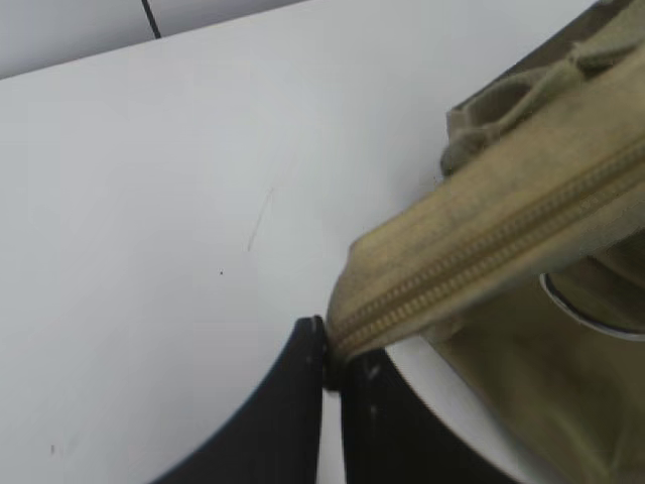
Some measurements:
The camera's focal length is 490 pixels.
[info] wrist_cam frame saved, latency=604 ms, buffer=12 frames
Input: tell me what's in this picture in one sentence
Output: a dark gripper is at the end of a tan fabric item with a ridged line along it, over a plain white surface with a few small marks.
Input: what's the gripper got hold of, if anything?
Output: the end of some tan fabric
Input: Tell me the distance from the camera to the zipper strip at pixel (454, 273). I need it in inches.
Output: 3.6 inches
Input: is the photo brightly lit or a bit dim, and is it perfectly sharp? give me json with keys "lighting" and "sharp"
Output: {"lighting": "a bit dim", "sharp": false}
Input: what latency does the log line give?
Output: 604 ms
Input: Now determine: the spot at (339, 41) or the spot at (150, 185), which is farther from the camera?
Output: the spot at (339, 41)
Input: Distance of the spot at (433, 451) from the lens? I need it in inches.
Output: 2.7 inches
